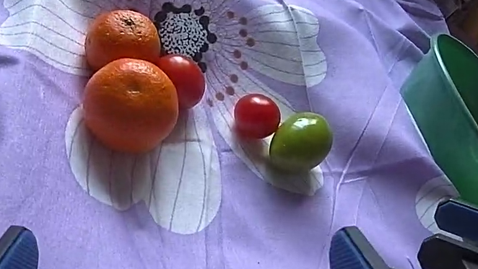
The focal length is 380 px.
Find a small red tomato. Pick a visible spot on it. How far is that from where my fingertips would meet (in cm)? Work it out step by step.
Where the fingertips would meet: pixel (187, 224), depth ≈ 13.1 cm
Small red tomato: pixel (257, 113), depth ≈ 21.8 cm
Ahead = object depth - fingertip depth = 21.8 - 13.1 = 8.7 cm
Right of the fingertips ≈ 4.0 cm
Down from the fingertips ≈ -4.2 cm
Straight-line distance = sqrt(ahead^2 + right^2 + down^2) = sqrt(8.7^2 + 4.0^2 + (-4.2)^2) = 10.5 cm
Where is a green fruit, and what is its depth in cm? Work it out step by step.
Location: (302, 141)
Edge pixels: (295, 171), (307, 112)
Apparent size = sqrt((307 - 295)^2 + (171 - 112)^2) = 60 px
Real size ≈ 3.5 cm
Distance from the camera = focal length * real size / apparent size = 380 * 3.5 / 60 = 22.2 cm
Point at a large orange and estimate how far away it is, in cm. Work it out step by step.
Location: (130, 99)
Edge pixels: (83, 105), (178, 105)
Apparent size = 178 - 83 = 95 px
Real size ≈ 4.4 cm
Distance from the camera = focal length * real size / apparent size = 380 * 4.4 / 95 = 17.6 cm
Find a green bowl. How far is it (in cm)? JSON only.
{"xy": [477, 136], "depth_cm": 20.5}
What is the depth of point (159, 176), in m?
0.190
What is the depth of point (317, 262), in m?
0.190
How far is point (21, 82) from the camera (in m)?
0.155
